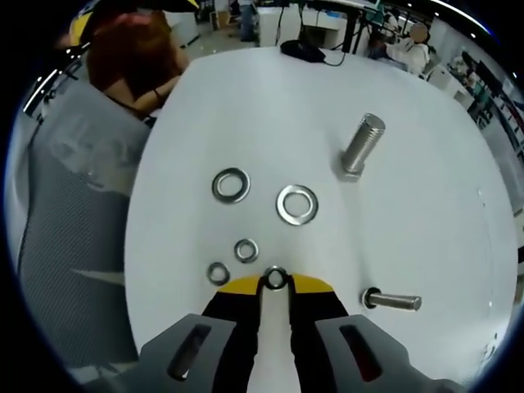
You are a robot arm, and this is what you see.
### Planning a pinch grasp on the small washer at (228, 172): how wide is it?
36 mm.

